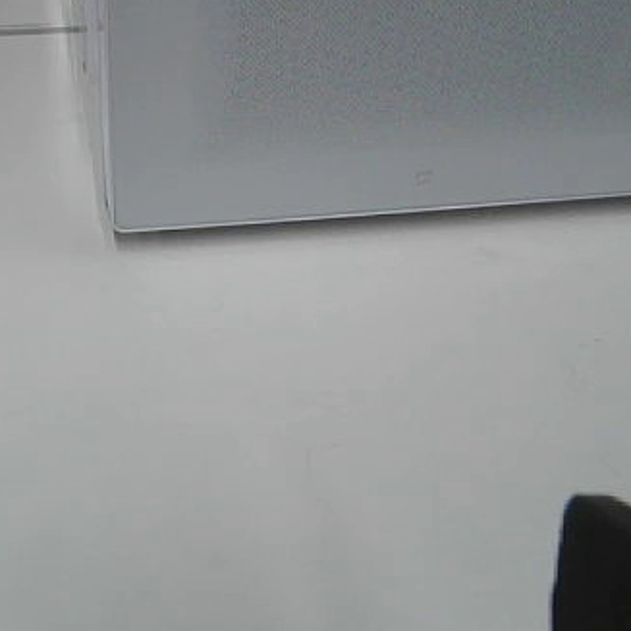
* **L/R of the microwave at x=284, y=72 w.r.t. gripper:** right
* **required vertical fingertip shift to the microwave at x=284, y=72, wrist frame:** 3.2 centimeters up
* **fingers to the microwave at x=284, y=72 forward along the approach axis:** 38.7 centimeters
